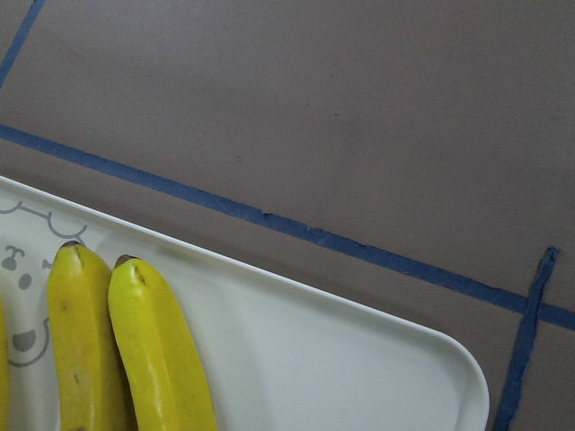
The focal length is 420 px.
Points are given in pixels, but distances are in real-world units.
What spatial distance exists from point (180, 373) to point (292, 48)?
22.0 centimetres

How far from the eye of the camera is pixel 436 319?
0.781 ft

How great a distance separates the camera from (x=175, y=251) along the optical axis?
0.27 metres

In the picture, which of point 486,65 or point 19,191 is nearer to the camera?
point 486,65

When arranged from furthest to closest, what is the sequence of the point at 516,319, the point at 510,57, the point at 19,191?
1. the point at 19,191
2. the point at 510,57
3. the point at 516,319

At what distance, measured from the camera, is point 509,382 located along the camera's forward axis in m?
0.23

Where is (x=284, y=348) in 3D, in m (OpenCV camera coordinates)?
(-0.002, 0.077, 0.245)

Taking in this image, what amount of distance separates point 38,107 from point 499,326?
0.34 m

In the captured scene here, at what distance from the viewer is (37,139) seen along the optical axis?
303 mm

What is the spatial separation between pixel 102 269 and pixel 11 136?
0.14 metres

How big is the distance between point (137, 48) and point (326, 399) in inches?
10.76

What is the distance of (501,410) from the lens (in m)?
0.22

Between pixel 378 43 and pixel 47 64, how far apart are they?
24.7 centimetres

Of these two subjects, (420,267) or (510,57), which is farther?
(510,57)

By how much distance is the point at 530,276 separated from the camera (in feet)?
0.78

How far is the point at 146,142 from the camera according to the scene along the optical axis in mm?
289

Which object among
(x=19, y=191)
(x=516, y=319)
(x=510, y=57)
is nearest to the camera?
(x=516, y=319)

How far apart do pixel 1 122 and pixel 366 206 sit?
275 mm

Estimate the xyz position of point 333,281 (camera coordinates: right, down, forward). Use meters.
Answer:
(0.027, 0.038, 0.251)

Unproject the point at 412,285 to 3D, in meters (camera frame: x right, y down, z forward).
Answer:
(0.073, 0.039, 0.244)

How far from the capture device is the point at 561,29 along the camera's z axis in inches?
10.48

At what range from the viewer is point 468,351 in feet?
0.76
